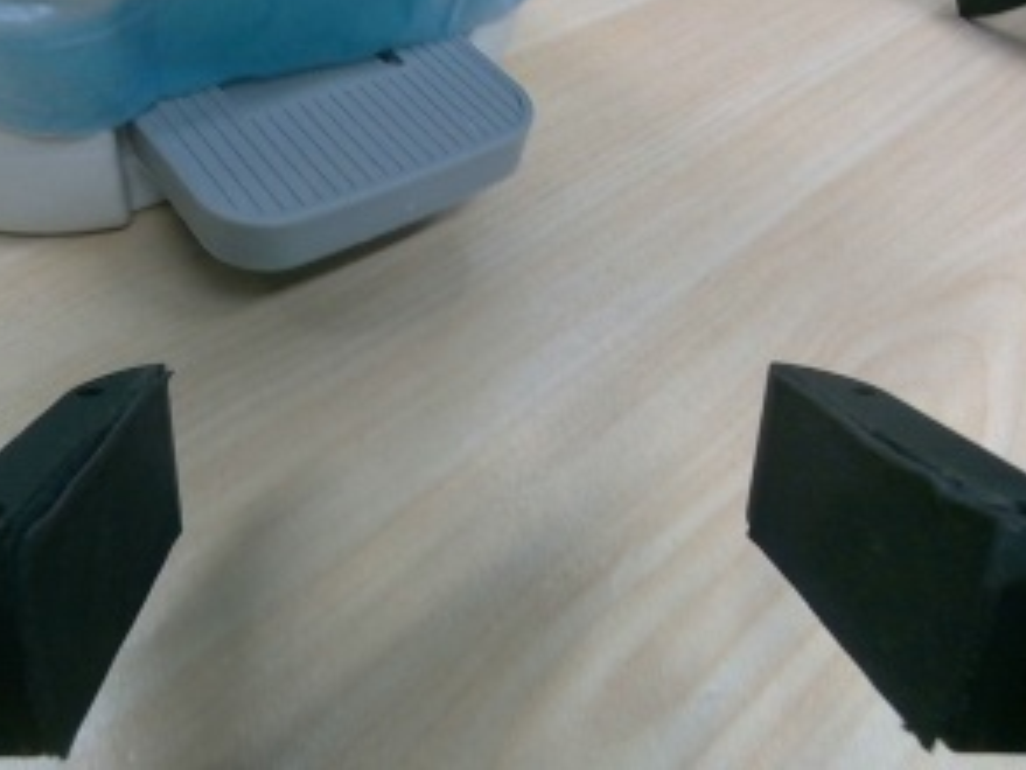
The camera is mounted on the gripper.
**Question:** Which direction of camera yaw, left or right, would bring the ribbed pedal closer to the middle of the image?
**Answer:** Left.

**Question:** If this photo were mirrored left to right, would the blue liner end up on the left half?
**Answer:** No.

**Question:** To shift a zoomed-in viewing window from the ribbed pedal over to the blue liner, would the window move right or left?
**Answer:** Left.

